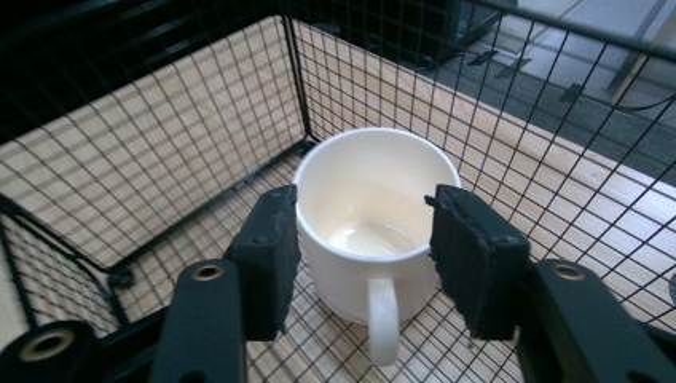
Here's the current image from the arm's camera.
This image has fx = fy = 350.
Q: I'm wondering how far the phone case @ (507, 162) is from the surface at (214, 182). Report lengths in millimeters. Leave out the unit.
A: Not found
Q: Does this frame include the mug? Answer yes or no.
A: Yes
